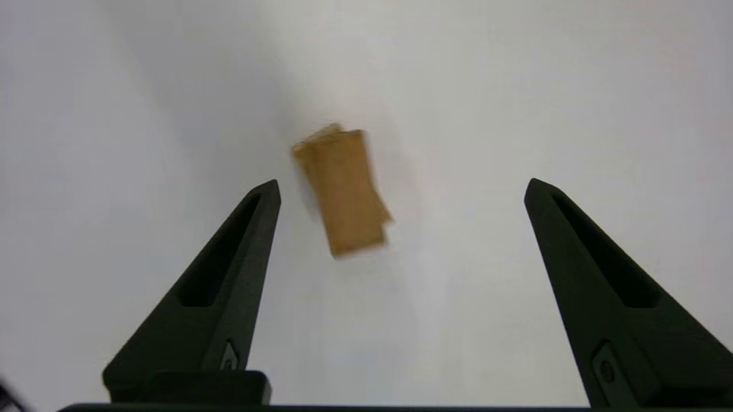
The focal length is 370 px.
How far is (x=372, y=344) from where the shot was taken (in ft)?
1.036

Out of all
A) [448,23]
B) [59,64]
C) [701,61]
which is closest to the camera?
[59,64]

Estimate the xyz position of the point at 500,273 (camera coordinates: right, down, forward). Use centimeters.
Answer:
(11.9, 5.9, 32.9)

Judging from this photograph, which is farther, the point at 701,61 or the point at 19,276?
the point at 701,61

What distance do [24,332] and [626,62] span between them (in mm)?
502

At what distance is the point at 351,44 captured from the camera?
258 millimetres

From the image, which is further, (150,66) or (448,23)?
(448,23)

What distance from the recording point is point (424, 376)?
335 mm

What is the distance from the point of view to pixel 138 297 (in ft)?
0.864

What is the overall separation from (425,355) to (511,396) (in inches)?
4.42

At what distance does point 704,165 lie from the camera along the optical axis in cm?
34.1

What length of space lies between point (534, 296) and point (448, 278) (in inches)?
3.66

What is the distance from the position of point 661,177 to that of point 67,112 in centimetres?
47.9

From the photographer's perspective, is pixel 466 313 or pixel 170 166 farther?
pixel 466 313

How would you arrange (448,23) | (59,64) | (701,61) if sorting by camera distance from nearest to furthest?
(59,64) → (448,23) → (701,61)

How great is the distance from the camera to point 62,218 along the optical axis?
9.49 inches

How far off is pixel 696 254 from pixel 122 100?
1.717 feet

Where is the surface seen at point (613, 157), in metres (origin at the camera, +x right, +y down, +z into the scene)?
(0.220, -0.046, 0.328)

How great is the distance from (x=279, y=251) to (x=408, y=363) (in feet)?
0.512

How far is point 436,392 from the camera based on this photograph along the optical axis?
34.3 centimetres

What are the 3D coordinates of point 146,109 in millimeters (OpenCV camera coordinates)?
(-143, -64, 238)

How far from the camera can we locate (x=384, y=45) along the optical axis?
26.3 cm

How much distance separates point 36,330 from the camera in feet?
0.830
